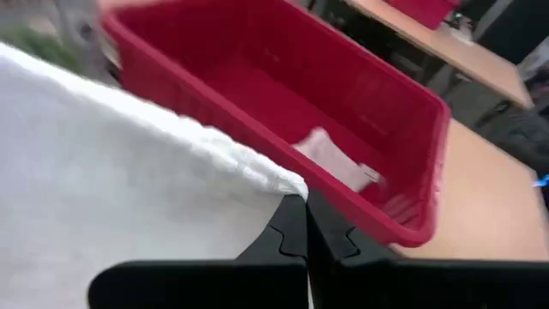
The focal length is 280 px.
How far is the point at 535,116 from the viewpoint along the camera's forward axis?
2362 millimetres

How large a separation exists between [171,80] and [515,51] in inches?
133.36

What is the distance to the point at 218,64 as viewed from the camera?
741 mm

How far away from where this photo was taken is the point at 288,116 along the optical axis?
2.383 feet

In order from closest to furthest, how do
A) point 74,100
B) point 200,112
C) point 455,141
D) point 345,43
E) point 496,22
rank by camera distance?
1. point 74,100
2. point 200,112
3. point 345,43
4. point 455,141
5. point 496,22

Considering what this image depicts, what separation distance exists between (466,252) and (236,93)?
0.67 m

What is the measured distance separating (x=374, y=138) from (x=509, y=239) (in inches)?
17.17

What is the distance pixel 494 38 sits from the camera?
2.61 metres

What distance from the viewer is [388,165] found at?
0.70 metres

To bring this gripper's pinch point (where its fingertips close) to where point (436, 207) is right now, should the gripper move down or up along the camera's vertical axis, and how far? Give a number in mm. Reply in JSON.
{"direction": "down", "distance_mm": 56}

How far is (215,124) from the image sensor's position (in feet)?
1.29

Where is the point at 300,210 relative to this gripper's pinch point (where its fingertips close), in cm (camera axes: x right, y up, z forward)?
(-0.3, 0.2, -2.5)

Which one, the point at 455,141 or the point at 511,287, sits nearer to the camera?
the point at 511,287

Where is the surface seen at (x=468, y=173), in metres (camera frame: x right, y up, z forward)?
(0.591, -0.055, 0.842)

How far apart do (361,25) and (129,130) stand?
2.62 meters

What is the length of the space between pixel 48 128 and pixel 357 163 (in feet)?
2.10

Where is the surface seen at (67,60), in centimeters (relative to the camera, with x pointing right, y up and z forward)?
(-36.1, 16.6, 48.0)

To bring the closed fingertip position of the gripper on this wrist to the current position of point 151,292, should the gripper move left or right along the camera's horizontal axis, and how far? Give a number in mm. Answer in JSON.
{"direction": "left", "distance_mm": 26}

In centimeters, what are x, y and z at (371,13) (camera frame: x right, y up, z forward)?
(63.6, 93.5, 181.9)

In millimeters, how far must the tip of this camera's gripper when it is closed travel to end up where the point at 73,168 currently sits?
153

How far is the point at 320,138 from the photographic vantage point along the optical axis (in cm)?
64.9

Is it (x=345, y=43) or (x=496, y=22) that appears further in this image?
(x=496, y=22)

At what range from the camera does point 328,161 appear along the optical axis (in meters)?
0.64

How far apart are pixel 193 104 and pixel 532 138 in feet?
10.20

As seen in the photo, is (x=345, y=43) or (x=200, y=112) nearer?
(x=200, y=112)

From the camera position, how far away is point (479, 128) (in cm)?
280.9

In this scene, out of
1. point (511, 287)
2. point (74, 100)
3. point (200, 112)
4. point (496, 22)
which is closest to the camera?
point (511, 287)
